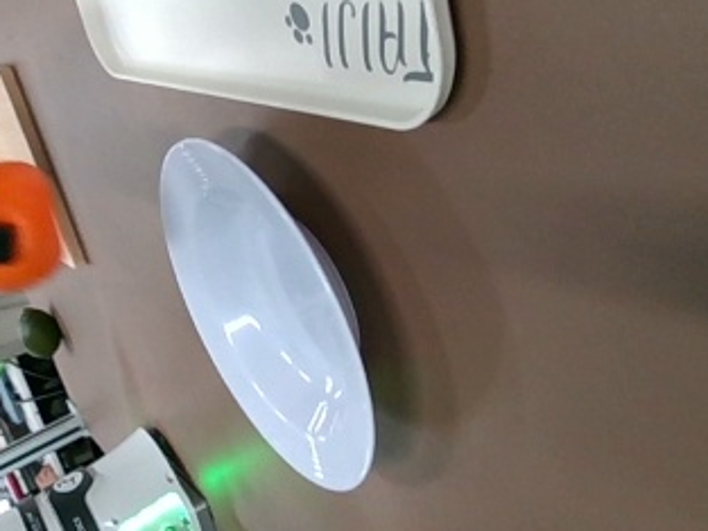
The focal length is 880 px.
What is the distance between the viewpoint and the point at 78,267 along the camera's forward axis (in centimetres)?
104.0

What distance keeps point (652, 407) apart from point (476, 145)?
0.11 metres

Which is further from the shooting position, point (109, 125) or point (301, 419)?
point (109, 125)

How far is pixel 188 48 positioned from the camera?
49.8 centimetres

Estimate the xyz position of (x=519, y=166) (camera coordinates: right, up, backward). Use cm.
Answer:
(5.7, 3.5, -31.9)

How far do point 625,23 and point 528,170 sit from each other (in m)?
0.07

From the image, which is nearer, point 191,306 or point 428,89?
point 428,89

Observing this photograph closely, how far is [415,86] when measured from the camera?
0.34 meters

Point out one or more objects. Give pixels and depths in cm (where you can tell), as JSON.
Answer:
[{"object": "plate", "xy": [268, 310], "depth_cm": 54.7}, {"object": "held orange", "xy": [14, 218]}]

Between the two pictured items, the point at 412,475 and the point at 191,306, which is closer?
the point at 412,475

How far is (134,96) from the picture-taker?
2.038 ft

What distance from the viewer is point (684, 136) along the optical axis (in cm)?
25.9

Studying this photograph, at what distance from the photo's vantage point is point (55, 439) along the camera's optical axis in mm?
1634

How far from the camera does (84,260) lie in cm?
98.0

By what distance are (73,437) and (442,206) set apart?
144.1cm

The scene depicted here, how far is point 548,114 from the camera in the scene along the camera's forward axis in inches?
11.72

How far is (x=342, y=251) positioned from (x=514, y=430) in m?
0.13

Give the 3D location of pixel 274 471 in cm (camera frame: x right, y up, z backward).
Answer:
(-6.5, -16.6, -70.5)
